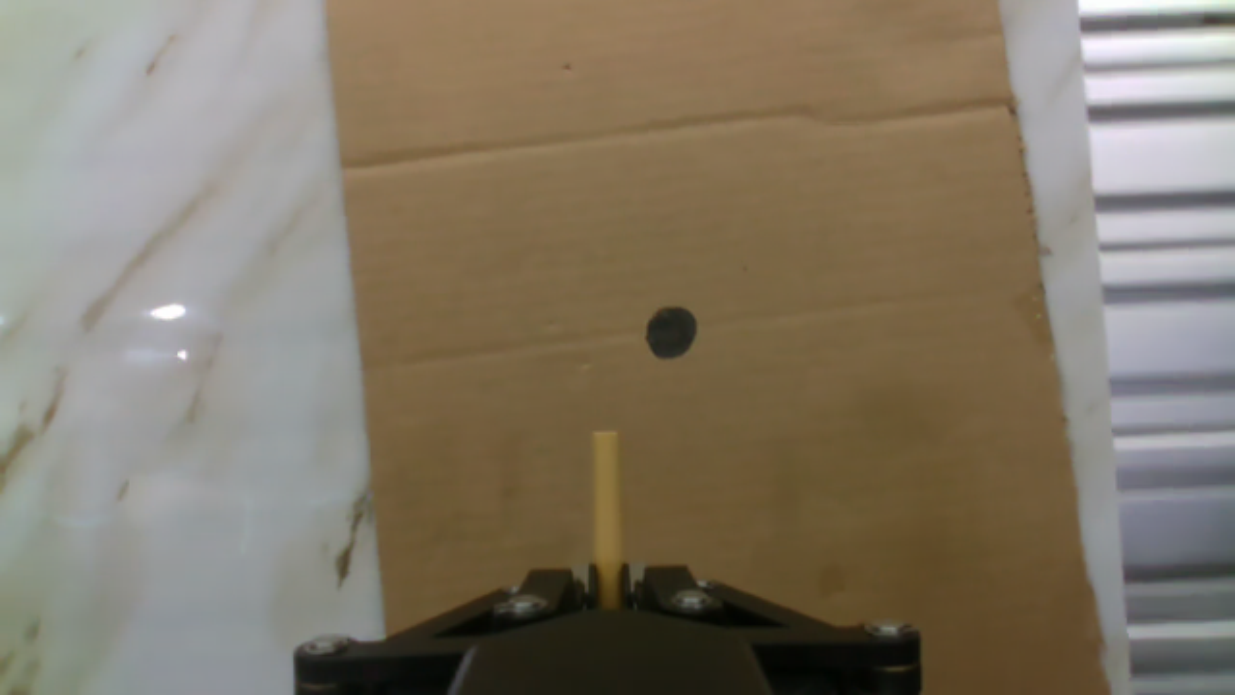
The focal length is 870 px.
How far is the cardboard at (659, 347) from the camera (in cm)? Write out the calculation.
Physical size ~ 29.0 cm
Endpoints: (361, 347), (1050, 347)
Apparent size = 1050 - 361 = 689 px
Depth = focal length * physical size / apparent size = 870 * 29.0 / 689 = 36.6 cm
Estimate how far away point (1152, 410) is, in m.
0.369
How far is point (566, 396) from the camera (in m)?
0.368
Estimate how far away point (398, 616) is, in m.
0.366
